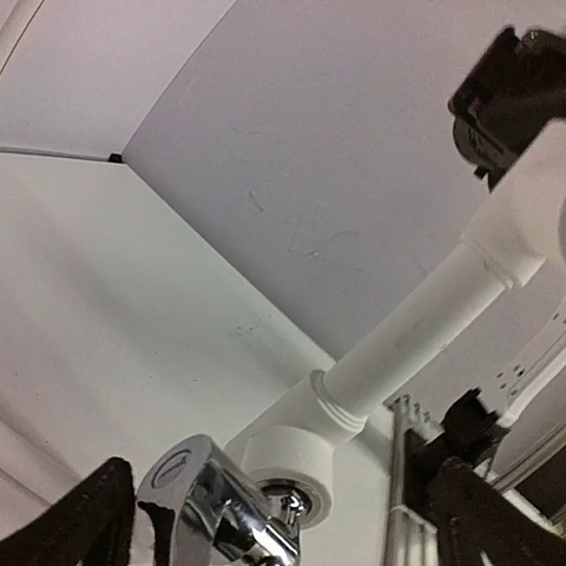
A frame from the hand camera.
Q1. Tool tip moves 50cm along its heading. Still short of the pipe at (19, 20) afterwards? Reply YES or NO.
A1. NO.

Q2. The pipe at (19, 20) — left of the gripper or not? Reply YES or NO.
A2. YES.

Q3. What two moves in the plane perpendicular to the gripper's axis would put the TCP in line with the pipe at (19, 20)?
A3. 24.8cm to the left; 18.7cm up.

